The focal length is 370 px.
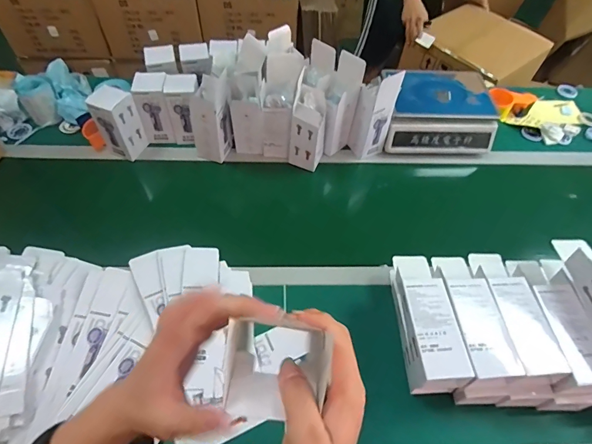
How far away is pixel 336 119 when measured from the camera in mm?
893

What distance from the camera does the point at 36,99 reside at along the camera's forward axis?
94.5 cm

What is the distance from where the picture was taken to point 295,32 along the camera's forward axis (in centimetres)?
146.8

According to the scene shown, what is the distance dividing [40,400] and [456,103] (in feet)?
3.559

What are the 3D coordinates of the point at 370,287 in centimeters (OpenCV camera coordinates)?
(15.8, 13.8, 79.3)

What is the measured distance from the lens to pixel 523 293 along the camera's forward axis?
64.4 cm

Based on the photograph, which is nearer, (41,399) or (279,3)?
(41,399)

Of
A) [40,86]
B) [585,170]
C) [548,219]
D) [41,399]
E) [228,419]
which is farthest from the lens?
[548,219]

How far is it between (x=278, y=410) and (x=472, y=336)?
43.1cm

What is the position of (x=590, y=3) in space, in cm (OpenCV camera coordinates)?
(124.8, -92.9, 158.5)

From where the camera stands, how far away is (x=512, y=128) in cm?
108.7

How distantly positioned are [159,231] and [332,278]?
0.572 meters

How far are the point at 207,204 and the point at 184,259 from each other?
0.351m

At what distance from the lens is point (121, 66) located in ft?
5.086

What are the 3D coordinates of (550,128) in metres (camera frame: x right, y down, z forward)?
(0.727, -0.266, 1.070)

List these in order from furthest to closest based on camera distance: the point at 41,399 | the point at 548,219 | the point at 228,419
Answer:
the point at 548,219 → the point at 41,399 → the point at 228,419

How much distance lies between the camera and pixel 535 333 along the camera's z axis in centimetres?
59.6

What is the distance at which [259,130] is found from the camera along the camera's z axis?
89.5cm

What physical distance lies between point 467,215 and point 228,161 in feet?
3.041

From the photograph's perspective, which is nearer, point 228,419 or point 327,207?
point 228,419

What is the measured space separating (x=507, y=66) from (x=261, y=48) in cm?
96.2

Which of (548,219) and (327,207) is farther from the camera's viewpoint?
(548,219)

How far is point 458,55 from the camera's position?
4.334 feet
